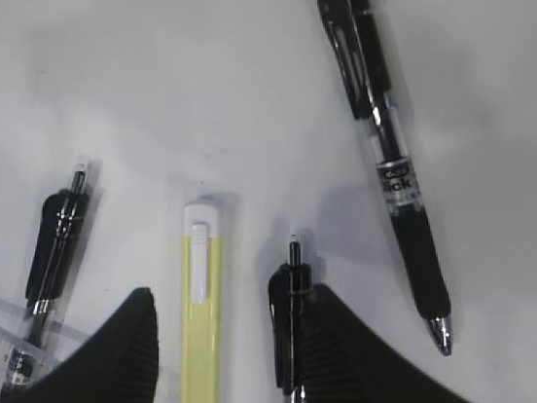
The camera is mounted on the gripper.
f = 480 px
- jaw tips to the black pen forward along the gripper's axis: 4 cm
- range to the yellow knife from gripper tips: 7 cm
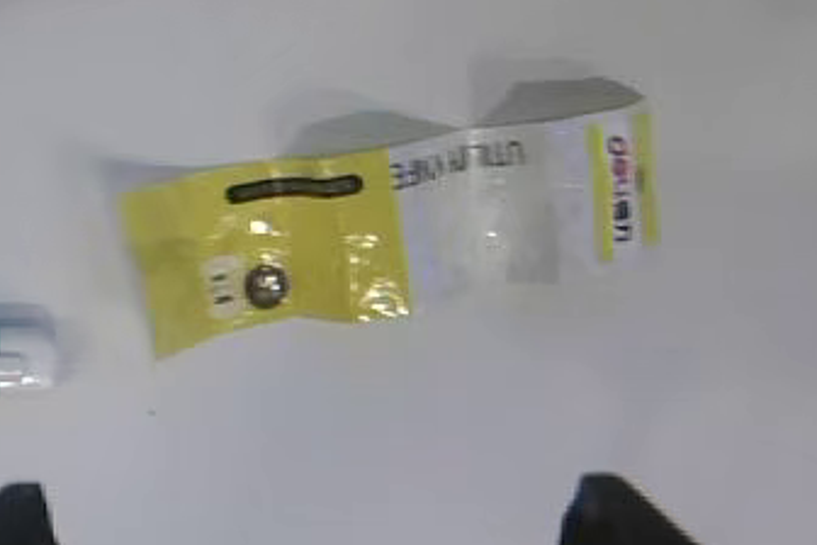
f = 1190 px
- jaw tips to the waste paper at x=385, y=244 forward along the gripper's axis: 15 cm
